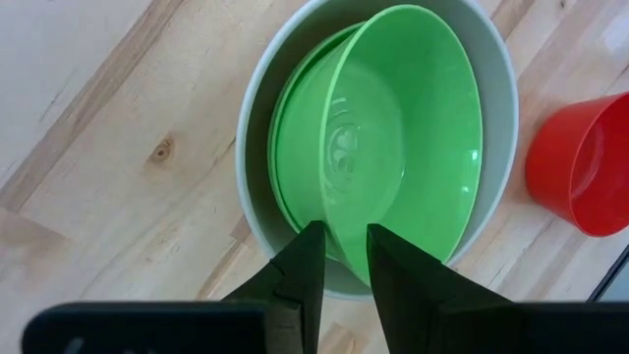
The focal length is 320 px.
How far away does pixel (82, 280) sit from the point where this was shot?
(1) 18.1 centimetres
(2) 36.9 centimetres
1
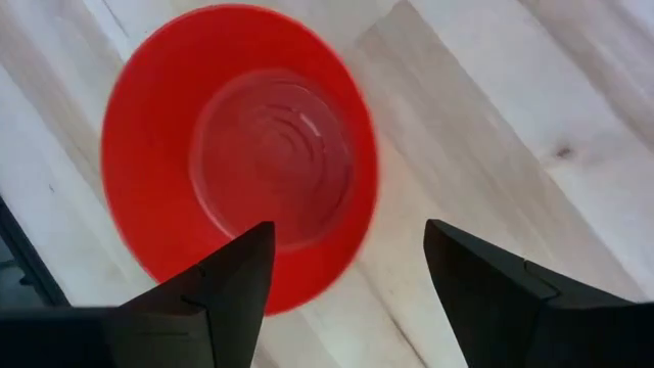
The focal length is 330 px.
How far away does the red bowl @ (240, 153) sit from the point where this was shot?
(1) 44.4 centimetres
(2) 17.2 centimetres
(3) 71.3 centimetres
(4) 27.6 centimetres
2
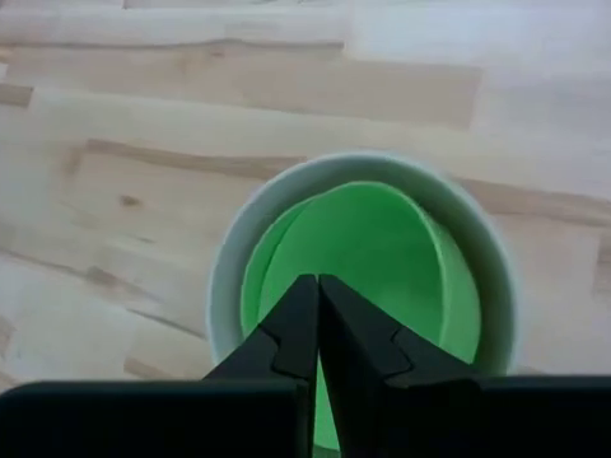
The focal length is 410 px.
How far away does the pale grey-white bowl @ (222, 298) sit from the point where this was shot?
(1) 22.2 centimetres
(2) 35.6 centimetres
1
